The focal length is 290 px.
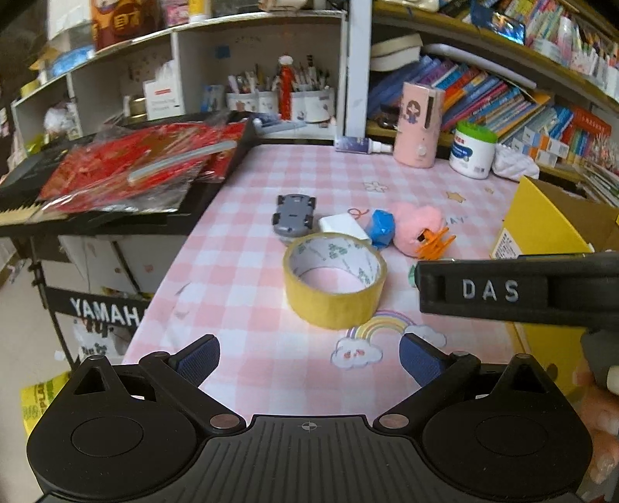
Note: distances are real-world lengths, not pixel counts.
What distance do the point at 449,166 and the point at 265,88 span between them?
53.7 cm

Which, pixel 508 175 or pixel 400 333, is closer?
pixel 400 333

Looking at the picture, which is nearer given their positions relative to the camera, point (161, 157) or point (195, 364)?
point (195, 364)

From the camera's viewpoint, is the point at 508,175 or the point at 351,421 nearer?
the point at 351,421

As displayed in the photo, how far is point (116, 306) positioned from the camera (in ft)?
2.45

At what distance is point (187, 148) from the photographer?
42.4 centimetres

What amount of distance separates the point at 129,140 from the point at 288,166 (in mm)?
353

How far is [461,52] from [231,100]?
2.005 ft

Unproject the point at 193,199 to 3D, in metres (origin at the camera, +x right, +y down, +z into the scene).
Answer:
(-0.173, -0.099, 0.392)

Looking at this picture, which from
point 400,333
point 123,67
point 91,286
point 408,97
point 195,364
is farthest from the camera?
point 91,286

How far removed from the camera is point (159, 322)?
0.25 meters

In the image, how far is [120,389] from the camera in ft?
0.21

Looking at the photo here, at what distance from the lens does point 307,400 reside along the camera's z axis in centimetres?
20.3

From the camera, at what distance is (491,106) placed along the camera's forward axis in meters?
0.55

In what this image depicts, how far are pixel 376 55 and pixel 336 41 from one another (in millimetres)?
243

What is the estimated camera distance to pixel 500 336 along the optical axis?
241 mm

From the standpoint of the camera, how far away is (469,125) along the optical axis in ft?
1.59

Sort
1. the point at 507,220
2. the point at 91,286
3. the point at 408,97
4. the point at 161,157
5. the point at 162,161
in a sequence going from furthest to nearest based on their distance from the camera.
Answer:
the point at 91,286
the point at 408,97
the point at 161,157
the point at 162,161
the point at 507,220

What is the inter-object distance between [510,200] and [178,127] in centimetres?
69.2

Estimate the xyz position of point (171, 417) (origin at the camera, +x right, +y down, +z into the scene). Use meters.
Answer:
(-0.034, 0.036, 0.057)

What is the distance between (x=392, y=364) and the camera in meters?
0.23

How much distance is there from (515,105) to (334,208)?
619 mm

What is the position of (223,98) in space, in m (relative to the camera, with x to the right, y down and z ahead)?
(-0.247, -0.476, 0.690)
